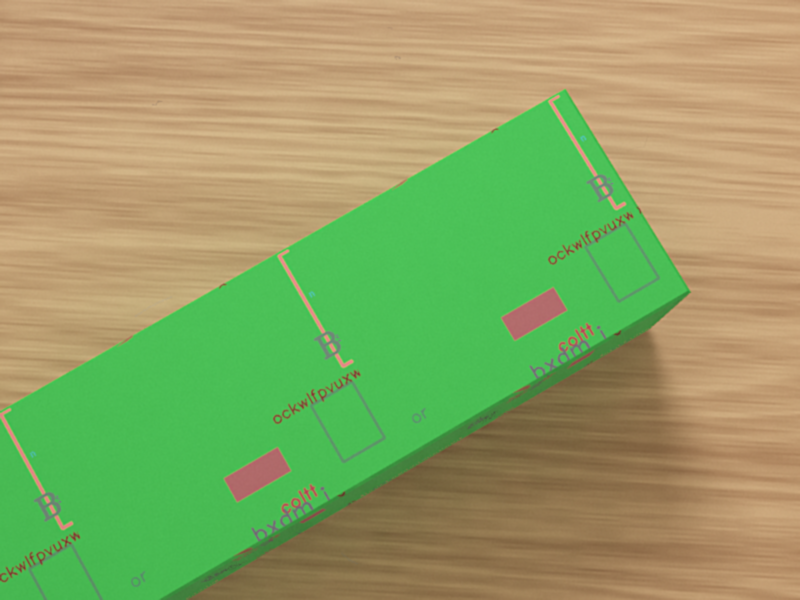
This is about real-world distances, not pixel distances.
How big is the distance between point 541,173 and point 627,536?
0.404 feet

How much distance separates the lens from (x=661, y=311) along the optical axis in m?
0.425

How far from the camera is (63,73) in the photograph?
502 mm

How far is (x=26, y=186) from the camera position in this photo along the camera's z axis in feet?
1.628

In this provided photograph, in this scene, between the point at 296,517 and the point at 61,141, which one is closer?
the point at 296,517

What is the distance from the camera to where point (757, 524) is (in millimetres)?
479

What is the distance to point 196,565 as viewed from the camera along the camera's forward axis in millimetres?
406

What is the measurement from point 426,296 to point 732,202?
0.127 meters

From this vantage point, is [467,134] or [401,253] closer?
[401,253]

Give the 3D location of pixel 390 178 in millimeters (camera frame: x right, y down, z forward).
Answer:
(-3, -38, 496)

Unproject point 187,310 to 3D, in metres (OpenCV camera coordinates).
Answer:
(-0.055, 0.003, 0.416)

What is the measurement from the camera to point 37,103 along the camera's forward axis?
1.641 feet

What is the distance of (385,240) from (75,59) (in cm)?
14.2

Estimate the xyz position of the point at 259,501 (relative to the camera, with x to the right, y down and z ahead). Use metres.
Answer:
(-0.036, 0.051, 0.408)

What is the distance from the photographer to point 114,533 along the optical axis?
407 millimetres

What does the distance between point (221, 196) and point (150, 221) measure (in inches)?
0.91

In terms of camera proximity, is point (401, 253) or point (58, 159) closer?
point (401, 253)

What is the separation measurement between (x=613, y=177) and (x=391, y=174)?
9.6 cm

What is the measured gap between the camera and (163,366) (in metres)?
0.414

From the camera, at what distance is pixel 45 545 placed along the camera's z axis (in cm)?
40.7
